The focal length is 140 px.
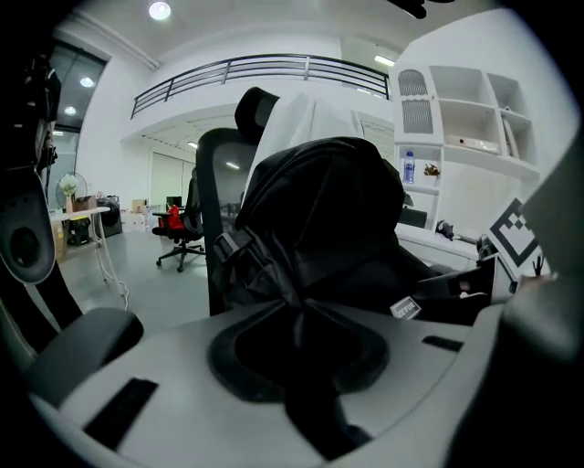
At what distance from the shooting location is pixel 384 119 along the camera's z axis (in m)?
1.659

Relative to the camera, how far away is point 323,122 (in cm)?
25.4

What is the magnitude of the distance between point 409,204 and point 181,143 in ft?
18.613

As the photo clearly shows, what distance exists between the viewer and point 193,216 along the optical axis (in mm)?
1316

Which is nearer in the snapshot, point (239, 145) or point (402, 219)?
point (239, 145)

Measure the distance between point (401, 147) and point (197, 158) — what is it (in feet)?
3.404

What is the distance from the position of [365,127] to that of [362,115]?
0.530 m

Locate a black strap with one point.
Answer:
(298, 330)

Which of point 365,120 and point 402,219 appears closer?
point 402,219

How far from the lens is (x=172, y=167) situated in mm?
3608

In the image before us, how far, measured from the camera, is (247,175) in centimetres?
29.4

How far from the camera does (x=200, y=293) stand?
1.000 m

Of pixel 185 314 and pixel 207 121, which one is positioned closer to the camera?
pixel 185 314

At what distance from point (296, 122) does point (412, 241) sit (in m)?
0.539

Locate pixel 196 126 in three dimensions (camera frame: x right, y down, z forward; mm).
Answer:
(-2351, -2611, 2421)

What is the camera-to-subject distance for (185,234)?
128.9cm

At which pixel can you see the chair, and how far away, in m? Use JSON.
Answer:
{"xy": [217, 200], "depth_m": 0.270}

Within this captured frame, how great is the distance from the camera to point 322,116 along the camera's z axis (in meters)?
0.252

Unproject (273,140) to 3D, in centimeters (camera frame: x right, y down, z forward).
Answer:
(-4.1, -18.9, 24.5)
